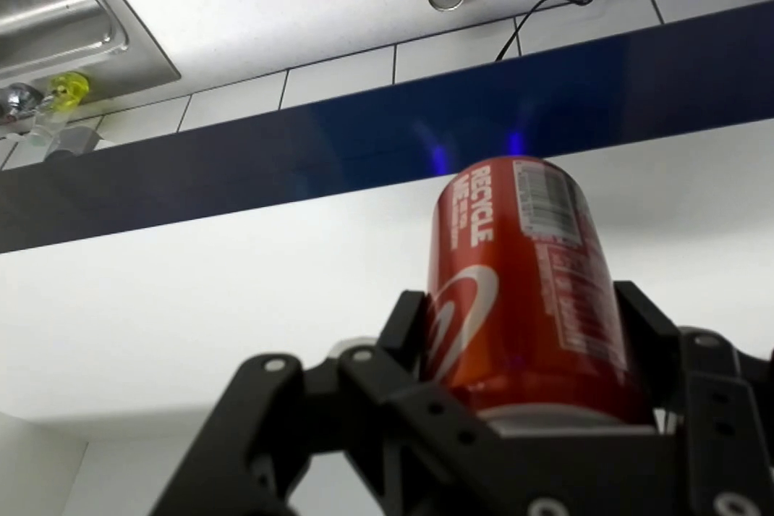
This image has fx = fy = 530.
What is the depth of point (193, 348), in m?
0.374
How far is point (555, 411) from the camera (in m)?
0.112
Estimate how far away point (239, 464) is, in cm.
8.7
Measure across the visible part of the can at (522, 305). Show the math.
True span ≈ 5.3 cm
Opposite edges: (427, 335), (610, 279)
Span in the image = √((610 - 427)² + (335 - 279)²) = 191 px
